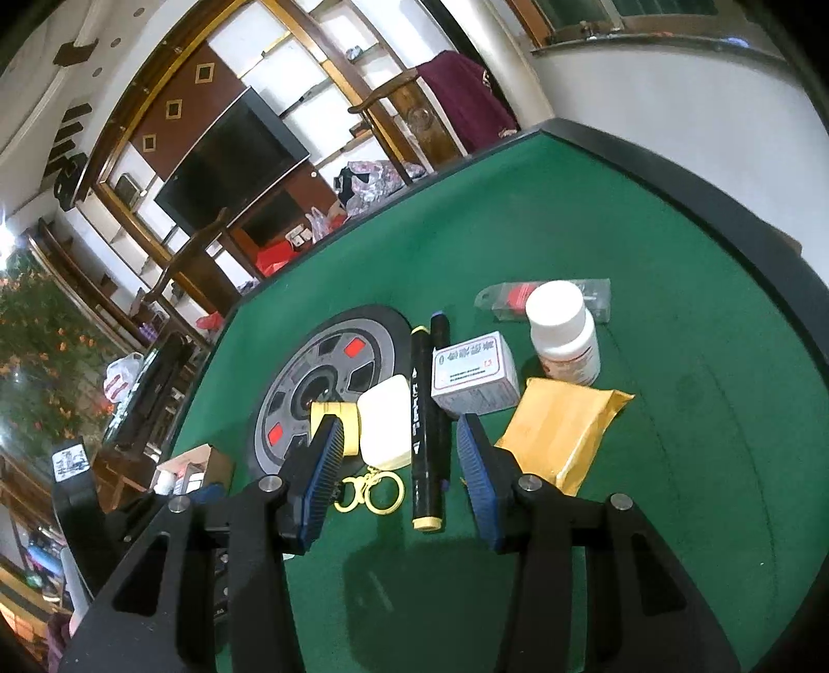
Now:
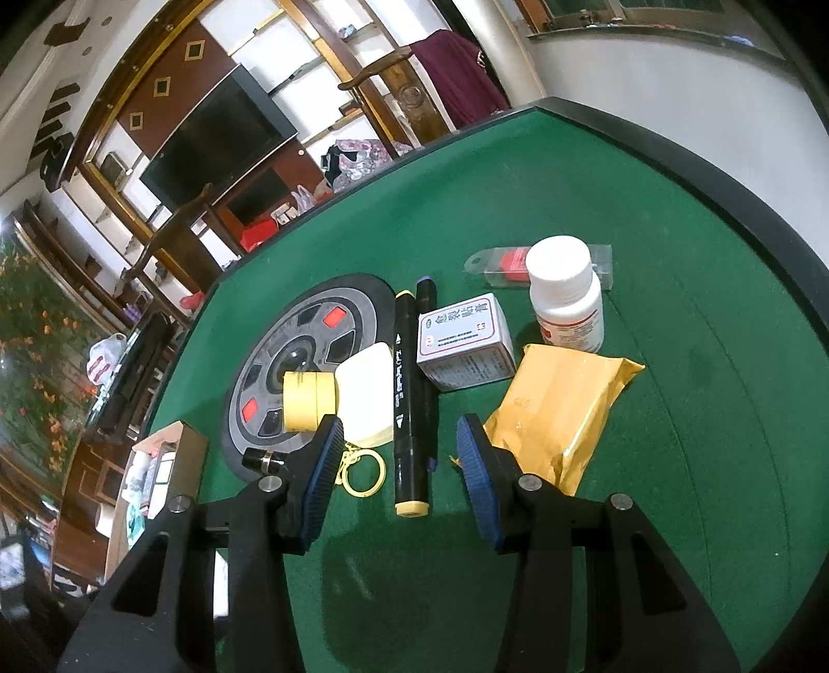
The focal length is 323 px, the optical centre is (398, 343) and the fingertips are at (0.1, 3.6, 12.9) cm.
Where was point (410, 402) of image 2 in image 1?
[426, 429]
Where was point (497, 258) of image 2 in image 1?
[505, 293]
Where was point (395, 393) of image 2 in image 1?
[412, 422]
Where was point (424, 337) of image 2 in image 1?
[437, 373]
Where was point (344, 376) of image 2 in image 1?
[365, 405]
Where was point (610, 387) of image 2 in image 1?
[601, 416]
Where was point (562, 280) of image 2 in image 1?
[557, 324]
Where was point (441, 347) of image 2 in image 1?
[453, 382]
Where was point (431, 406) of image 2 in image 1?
[445, 433]
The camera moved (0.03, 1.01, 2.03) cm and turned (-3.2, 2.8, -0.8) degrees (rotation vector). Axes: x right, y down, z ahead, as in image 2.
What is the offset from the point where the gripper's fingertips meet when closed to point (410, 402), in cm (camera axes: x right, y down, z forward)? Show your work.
Same point in image 1: (426, 429)
Lens distortion: too large to triangulate
Estimated depth ≈ 16.0 cm
Right of the camera = (x − centre x) × depth ÷ focal length = (410 − 398) × 16.0 ÷ 323 = 0.6 cm
Down from the camera = (y − centre y) × depth ÷ focal length = (402 − 343) × 16.0 ÷ 323 = 2.9 cm
From the fingertips = (right, down, depth) − fingertips = (0.6, 2.9, 16.0) − (0.1, 3.6, 12.9) = (0.5, -0.7, 3.1) cm
Between the fingers? no
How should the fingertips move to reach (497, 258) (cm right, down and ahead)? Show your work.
Same point in image 1: (505, 293)
Lens distortion: too large to triangulate
Estimated depth ≈ 21.2 cm
Right of the camera ≈ 6.9 cm
Down from the camera ≈ -5.9 cm
From the fingertips = (right, down, depth) − fingertips = (6.9, -5.9, 21.2) − (0.1, 3.6, 12.9) = (6.8, -9.5, 8.3) cm
Between the fingers? no
